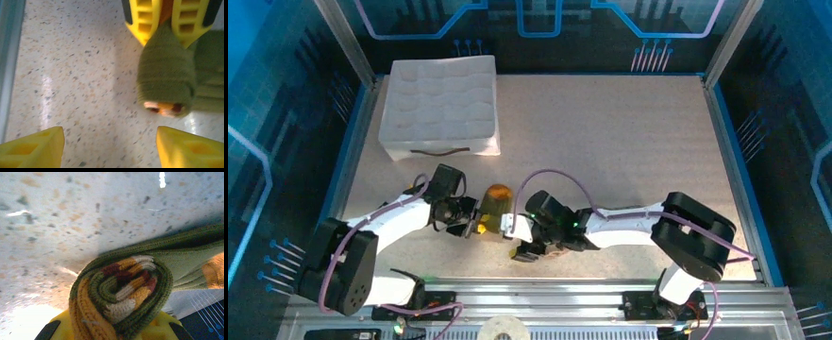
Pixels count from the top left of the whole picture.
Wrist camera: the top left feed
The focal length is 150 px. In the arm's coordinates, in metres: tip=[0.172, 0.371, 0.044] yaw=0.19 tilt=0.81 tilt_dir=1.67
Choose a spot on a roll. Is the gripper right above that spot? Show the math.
Roll: at (166, 74)
Where the gripper would land: (106, 134)
Offset right in the image: about 0.034 m
Offset up in the image: about 0.034 m
Image right, in the arm's axes = (cos(yaw), sin(yaw)) = (cos(0.19), sin(0.19)) = (0.982, 0.189)
Image up, in the arm's axes = (-sin(yaw), cos(yaw)) = (-0.189, 0.982)
Move = offset right * image right + offset up * image up = 0.034 * (0.982, 0.189) + 0.034 * (-0.189, 0.982) = (0.027, 0.040) m
Target = tip + move = (0.172, 0.371) + (0.027, 0.040) = (0.199, 0.411) m
Distance to move = sqrt(0.027^2 + 0.040^2) = 0.048 m
Lined up (within 0.02 m)? 0.048 >= 0.02, so no
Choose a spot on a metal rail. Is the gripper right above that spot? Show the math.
Metal rail: at (1, 62)
Where the gripper would land: (106, 134)
Offset right in the image: about -0.102 m
Offset up in the image: about 0.066 m
Image right, in the arm's axes = (cos(yaw), sin(yaw)) = (cos(0.19), sin(0.19)) = (0.982, 0.189)
Image up, in the arm's axes = (-sin(yaw), cos(yaw)) = (-0.189, 0.982)
Move = offset right * image right + offset up * image up = -0.102 * (0.982, 0.189) + 0.066 * (-0.189, 0.982) = (-0.113, 0.046) m
Target = tip + move = (0.172, 0.371) + (-0.113, 0.046) = (0.059, 0.417) m
Distance to move = sqrt((-0.113)^2 + 0.046^2) = 0.122 m
Lined up (within 0.02 m)? 0.122 >= 0.02, so no
